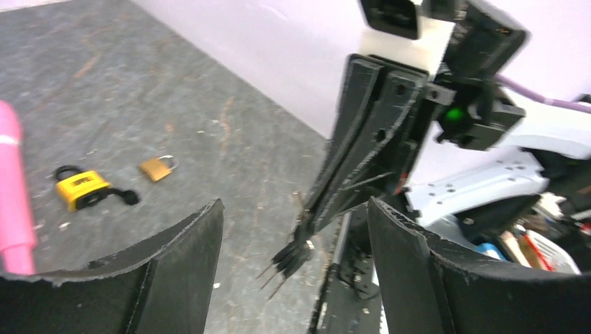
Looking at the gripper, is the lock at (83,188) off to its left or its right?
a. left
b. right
a
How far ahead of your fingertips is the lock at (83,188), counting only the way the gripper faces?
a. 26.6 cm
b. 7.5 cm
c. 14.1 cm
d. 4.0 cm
c
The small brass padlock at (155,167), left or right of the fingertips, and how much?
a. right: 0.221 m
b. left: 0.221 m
b
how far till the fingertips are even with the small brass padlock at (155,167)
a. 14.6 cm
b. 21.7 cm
b
